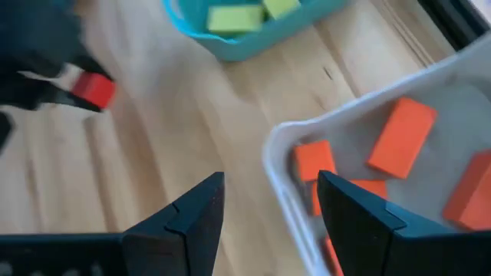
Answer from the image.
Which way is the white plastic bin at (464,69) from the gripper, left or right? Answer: Right.
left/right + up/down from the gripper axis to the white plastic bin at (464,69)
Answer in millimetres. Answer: 163 millimetres right; 38 millimetres up.
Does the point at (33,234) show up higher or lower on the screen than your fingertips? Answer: Lower.
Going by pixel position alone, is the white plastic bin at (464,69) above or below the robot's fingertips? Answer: Above.
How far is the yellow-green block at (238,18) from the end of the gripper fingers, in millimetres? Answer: 219 millimetres.
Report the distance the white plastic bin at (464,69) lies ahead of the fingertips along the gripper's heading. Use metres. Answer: 0.112 metres.
